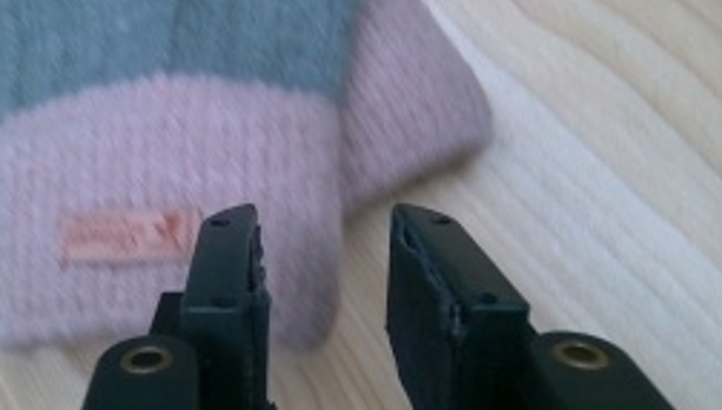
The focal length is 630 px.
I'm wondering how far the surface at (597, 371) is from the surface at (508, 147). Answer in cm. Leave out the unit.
9.7
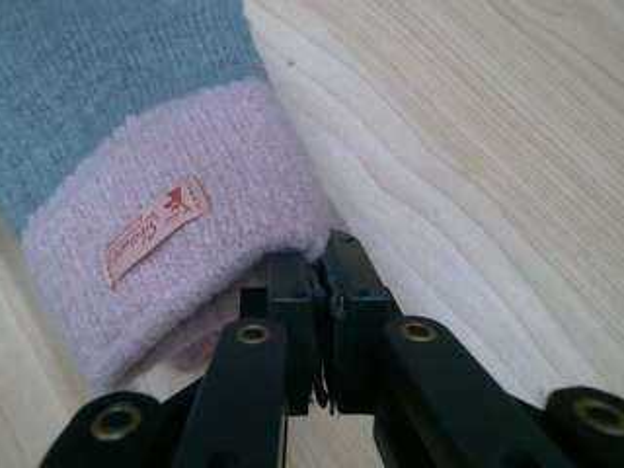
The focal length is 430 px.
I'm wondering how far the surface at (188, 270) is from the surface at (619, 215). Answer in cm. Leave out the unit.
17.7
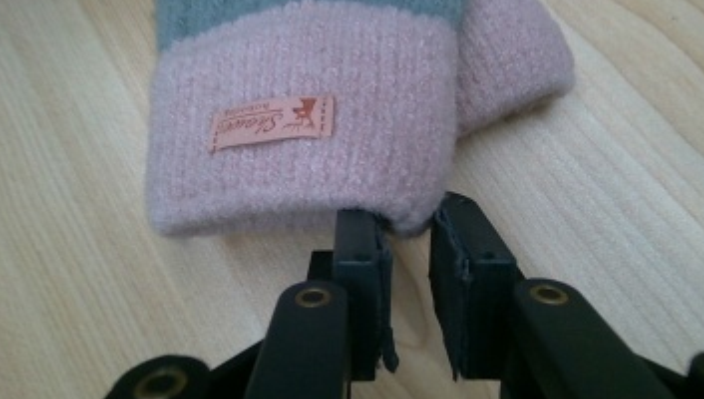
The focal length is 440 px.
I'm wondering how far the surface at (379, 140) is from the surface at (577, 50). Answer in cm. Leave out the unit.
7.4
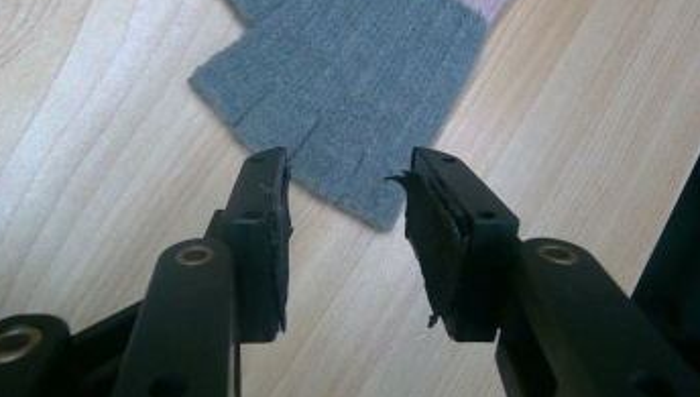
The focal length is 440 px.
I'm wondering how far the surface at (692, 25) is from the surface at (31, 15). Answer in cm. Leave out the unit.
29.6
